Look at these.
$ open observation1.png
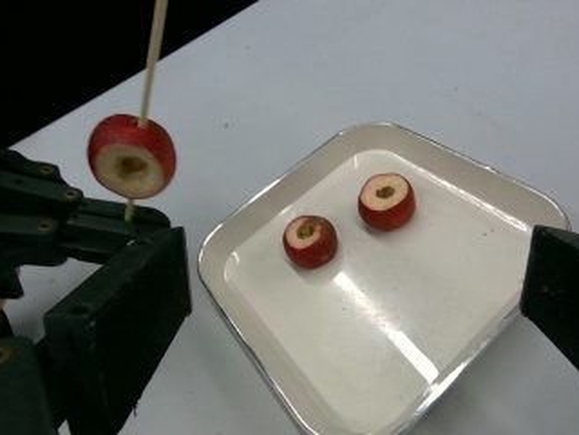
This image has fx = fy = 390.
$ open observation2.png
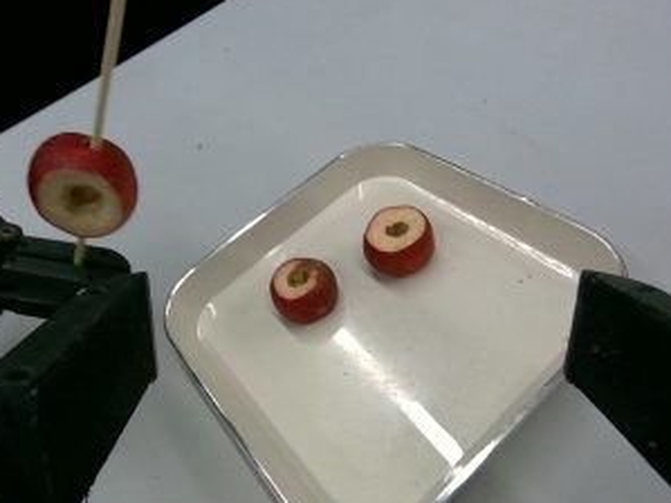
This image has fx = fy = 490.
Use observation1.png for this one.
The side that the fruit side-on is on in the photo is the left.
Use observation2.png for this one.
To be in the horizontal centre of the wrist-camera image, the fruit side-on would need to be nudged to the right.
